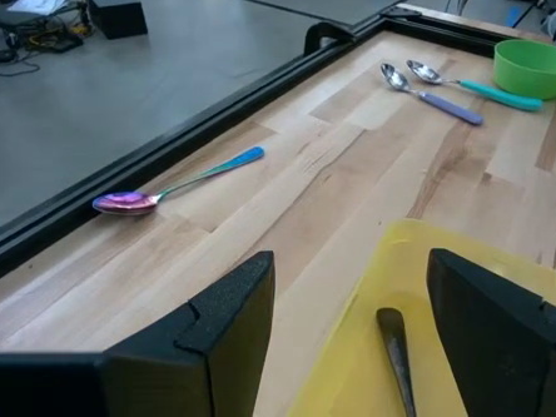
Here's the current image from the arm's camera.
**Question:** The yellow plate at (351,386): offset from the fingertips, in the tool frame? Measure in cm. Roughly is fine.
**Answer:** It's 1 centimetre right, 15 centimetres down and 11 centimetres forward.

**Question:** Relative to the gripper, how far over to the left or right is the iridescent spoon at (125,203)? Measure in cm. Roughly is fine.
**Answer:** Around 18 centimetres left.

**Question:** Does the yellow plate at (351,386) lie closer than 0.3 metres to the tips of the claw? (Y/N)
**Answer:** Y.

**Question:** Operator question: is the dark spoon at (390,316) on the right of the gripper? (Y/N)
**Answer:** Y.

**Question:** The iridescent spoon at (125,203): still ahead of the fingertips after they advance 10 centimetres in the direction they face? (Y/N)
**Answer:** Y.

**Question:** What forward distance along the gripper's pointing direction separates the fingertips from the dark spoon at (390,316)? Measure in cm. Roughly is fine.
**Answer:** Around 15 centimetres to go.

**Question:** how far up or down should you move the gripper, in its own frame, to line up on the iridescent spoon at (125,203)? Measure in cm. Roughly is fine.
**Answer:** Go 7 centimetres down.

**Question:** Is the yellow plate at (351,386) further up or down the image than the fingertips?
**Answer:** In the image, the yellow plate at (351,386) appears further down.

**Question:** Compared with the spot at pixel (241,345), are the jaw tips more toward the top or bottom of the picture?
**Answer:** The jaw tips are nearer the top of the picture than the spot at pixel (241,345).

